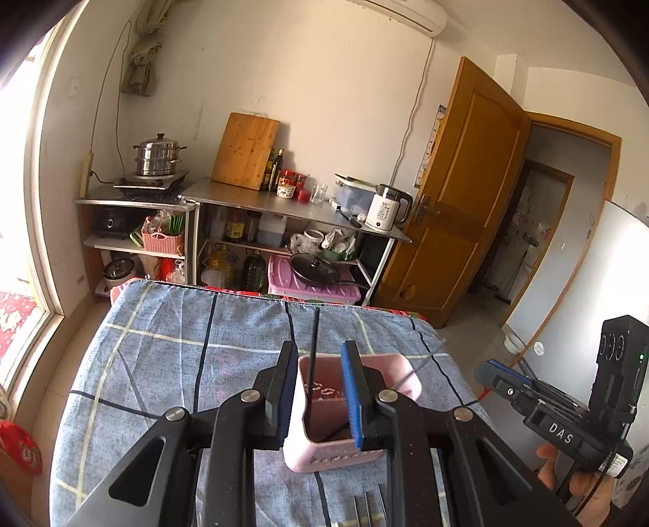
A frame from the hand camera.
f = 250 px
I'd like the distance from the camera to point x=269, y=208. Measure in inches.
43.7 inches

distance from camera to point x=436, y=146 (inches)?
44.8 inches

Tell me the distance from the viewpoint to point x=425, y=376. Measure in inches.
18.6 inches

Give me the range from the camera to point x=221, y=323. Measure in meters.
0.449 meters

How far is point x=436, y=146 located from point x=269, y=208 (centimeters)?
98.0 centimeters

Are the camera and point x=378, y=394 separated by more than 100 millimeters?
No

